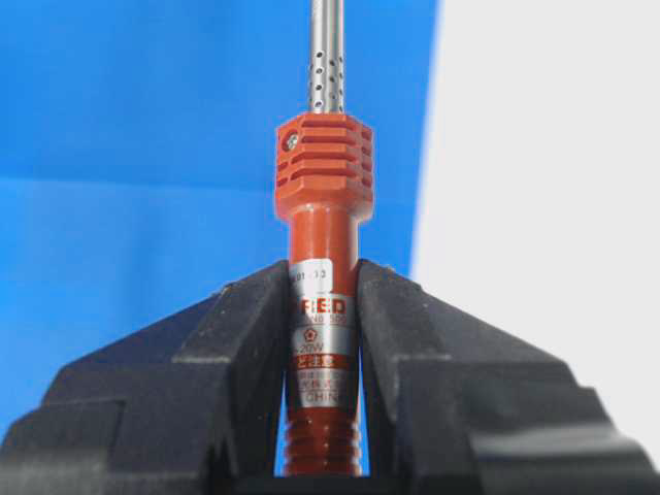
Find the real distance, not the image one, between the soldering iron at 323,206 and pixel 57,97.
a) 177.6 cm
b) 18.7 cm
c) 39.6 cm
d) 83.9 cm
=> b
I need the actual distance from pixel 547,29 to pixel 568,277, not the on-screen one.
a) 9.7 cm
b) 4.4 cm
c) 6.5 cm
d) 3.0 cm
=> a
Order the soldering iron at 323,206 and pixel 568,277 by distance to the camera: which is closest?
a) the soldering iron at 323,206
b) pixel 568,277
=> a
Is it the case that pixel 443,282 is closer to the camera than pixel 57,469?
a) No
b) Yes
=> a
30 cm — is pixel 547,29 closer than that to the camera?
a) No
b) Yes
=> b
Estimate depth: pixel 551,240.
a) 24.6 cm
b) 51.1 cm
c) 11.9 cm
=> a
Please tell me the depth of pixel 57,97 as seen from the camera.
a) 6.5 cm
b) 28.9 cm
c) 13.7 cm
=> b
